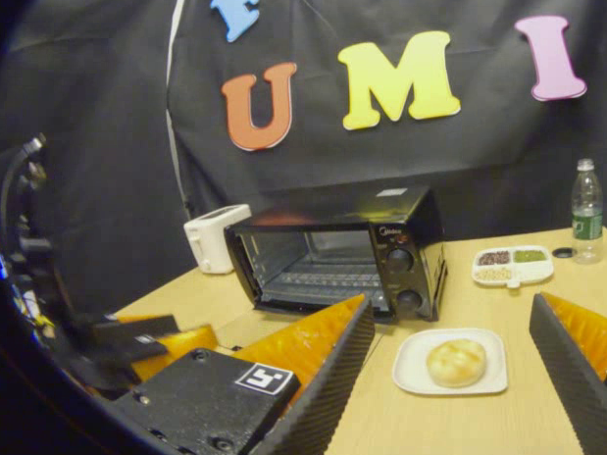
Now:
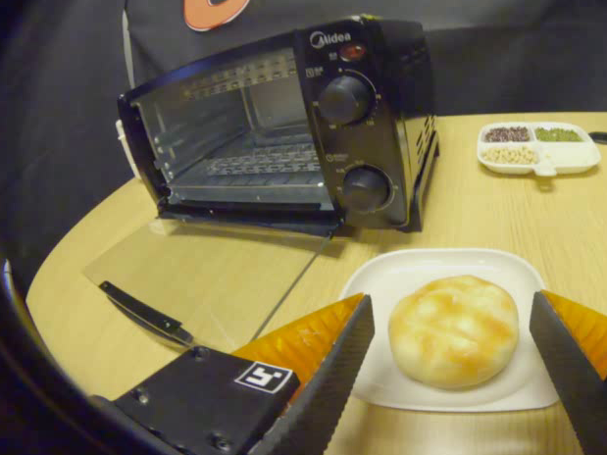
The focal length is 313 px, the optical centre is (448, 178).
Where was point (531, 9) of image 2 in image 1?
[513, 146]
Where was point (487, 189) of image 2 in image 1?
[477, 296]
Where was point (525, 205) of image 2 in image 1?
[501, 305]
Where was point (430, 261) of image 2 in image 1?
[444, 334]
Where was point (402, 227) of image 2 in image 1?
[427, 319]
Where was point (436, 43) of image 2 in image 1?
[442, 186]
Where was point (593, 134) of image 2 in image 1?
[556, 251]
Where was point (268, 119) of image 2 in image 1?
[321, 244]
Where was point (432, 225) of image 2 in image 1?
[444, 317]
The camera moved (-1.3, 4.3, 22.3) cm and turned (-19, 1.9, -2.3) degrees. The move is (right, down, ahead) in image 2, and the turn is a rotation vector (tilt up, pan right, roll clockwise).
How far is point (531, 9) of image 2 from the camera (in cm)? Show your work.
In image 1: (513, 146)
Lens distortion: too large to triangulate
Depth: about 55.9 cm
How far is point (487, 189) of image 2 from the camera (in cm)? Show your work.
In image 1: (477, 296)
Lens distortion: too large to triangulate
Depth: about 32.7 cm
